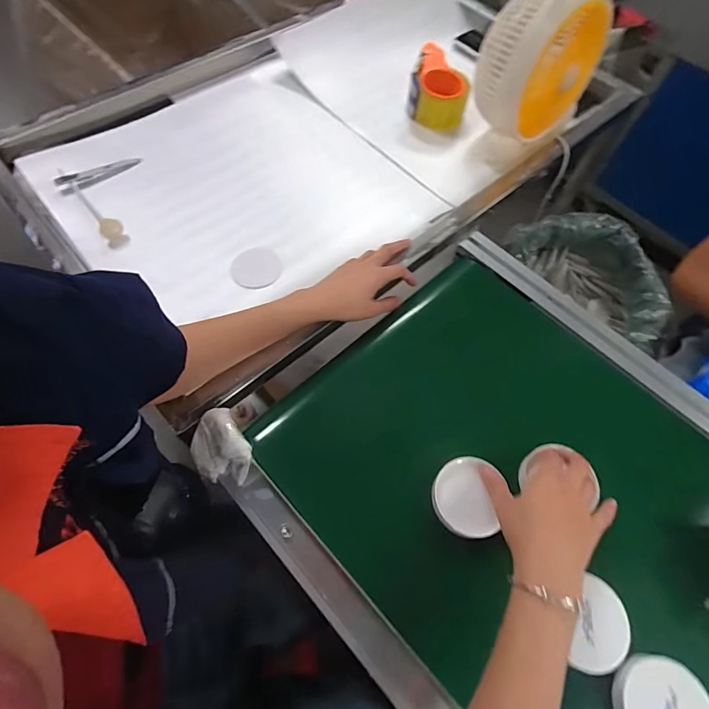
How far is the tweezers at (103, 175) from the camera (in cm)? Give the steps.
Edges: (57, 188), (141, 158)
Physical size parallel to the image plane ≈ 14.0 cm
Size in the image = √((141 - 57)² + (188 - 158)²) = 89 px
Focal length ≈ 430 px
Depth = focal length · physical size / size in the image = 430 · 14.0 / 89 = 67.6 cm
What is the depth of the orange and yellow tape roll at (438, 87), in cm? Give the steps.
Edges: (436, 44), (437, 132)
Physical size parallel to the image plane ≈ 16.0 cm
Size in the image = √((437 - 436)² + (132 - 44)²) = 88 px
Depth = focal length · physical size / size in the image = 430 · 16.0 / 88 = 78.2 cm
